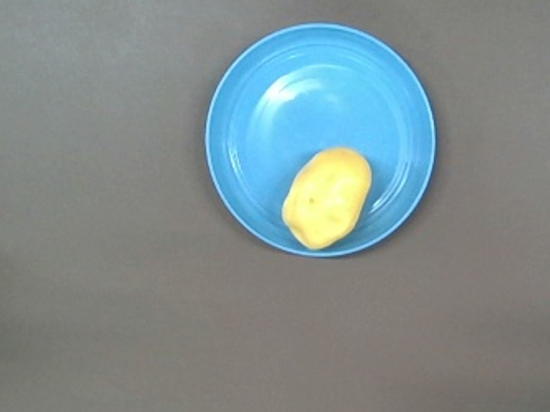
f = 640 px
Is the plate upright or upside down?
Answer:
The plate is upright, with its inside facing up.
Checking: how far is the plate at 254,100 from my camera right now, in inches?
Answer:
22.8
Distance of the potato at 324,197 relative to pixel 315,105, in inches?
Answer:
3.6
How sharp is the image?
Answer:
Slightly soft and grainy
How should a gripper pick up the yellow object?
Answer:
Close gently across its narrower sides from above, taking care not to tip the plate's rim.
